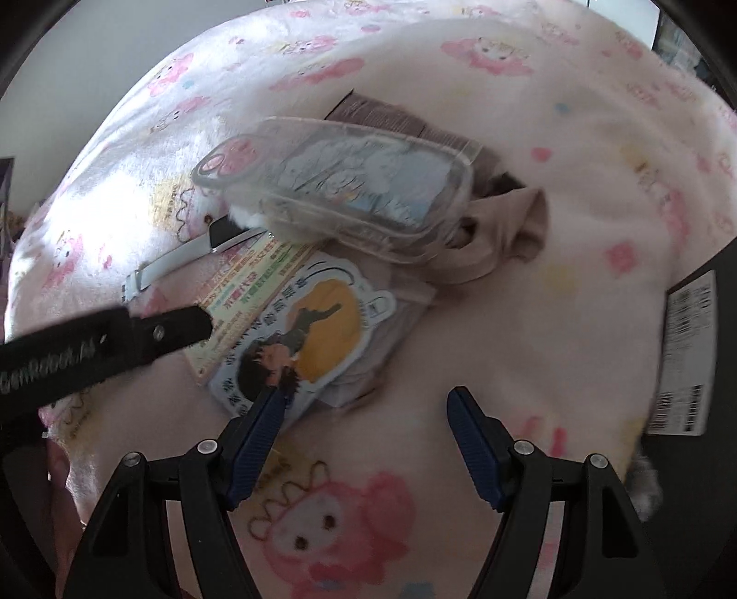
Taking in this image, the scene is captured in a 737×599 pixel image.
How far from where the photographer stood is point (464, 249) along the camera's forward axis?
0.117 m

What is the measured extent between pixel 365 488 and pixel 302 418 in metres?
0.041

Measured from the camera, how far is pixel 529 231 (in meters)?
0.124

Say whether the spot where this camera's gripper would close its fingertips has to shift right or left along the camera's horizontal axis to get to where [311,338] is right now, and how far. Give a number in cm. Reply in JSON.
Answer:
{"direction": "left", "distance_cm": 2.5}

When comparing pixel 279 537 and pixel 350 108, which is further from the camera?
pixel 350 108

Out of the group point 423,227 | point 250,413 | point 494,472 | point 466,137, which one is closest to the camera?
point 494,472

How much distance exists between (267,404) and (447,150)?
0.145m

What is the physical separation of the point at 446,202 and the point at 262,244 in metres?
0.100

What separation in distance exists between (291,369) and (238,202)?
0.097 meters

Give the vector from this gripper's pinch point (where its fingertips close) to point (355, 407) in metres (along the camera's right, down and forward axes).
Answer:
(-0.005, 0.002, -0.013)

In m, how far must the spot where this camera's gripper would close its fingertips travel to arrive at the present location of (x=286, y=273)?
0.072

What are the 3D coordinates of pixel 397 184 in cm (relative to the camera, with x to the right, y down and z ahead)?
(1.5, -5.9, 12.0)

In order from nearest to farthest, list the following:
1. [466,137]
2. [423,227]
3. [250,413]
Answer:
1. [250,413]
2. [423,227]
3. [466,137]

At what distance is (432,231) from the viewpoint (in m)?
0.112

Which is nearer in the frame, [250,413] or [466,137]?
[250,413]

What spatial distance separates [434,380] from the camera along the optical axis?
0.372 ft

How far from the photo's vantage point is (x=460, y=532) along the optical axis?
89 millimetres

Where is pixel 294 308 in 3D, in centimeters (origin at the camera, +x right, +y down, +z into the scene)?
(-3.4, -0.3, 13.4)

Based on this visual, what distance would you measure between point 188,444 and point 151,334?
62 mm

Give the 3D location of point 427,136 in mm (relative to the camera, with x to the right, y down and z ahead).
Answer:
(38, -109, 146)

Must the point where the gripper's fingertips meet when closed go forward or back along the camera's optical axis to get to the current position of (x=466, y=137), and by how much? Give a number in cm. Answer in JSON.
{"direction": "forward", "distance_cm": 2.4}

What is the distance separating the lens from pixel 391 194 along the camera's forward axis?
0.118 m

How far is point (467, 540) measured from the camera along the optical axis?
0.286ft

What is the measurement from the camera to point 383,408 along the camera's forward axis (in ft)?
0.373

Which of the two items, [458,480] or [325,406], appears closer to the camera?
[458,480]

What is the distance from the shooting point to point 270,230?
146 millimetres

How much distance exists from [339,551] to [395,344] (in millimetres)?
99
